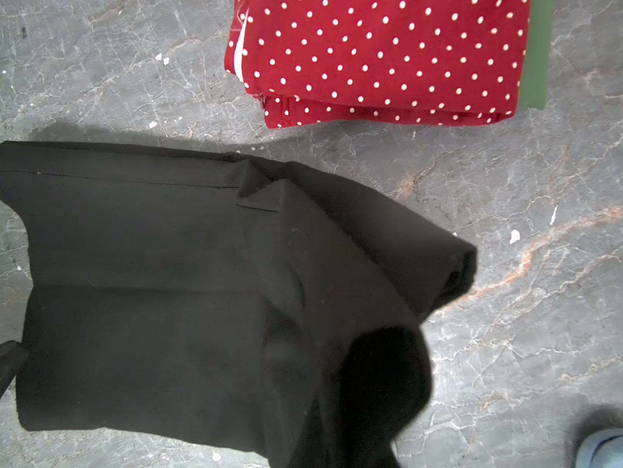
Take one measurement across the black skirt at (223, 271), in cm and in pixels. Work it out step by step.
True size ~ 24.5 cm
Opposite edges: (203, 444), (237, 155)
Apparent size = sqrt((237 - 203)**2 + (444 - 155)**2) = 291 px
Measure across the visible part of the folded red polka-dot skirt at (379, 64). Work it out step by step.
True size ~ 19.9 cm
Opposite edges: (224, 64), (523, 64)
Apparent size = 523 - 224 = 299 px
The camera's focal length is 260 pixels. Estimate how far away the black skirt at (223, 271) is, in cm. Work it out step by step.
Distance from the camera = focal length * true size / apparent size = 260 * 24.5 / 291 = 21.9 cm
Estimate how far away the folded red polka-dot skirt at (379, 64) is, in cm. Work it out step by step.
Distance from the camera = focal length * true size / apparent size = 260 * 19.9 / 299 = 17.3 cm
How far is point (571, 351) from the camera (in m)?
0.219
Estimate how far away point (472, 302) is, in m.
0.221
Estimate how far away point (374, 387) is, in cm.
8.1
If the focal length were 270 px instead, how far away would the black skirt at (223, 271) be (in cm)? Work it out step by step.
Distance from the camera = focal length * true size / apparent size = 270 * 24.5 / 291 = 22.7 cm
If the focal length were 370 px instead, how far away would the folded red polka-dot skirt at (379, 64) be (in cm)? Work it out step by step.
Distance from the camera = focal length * true size / apparent size = 370 * 19.9 / 299 = 24.6 cm
